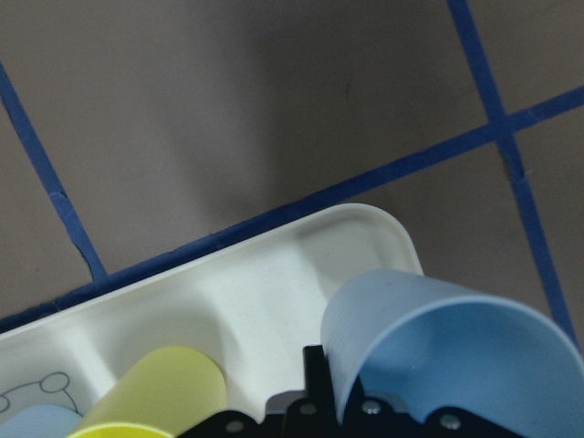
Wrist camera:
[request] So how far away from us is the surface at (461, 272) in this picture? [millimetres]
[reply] Looks like 245 mm.
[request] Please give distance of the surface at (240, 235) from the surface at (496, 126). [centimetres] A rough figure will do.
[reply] Close to 15 cm.
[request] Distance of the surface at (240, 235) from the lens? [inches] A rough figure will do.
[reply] About 9 in from the camera.
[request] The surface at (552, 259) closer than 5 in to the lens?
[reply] Nope.
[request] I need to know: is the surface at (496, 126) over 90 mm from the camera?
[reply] Yep.
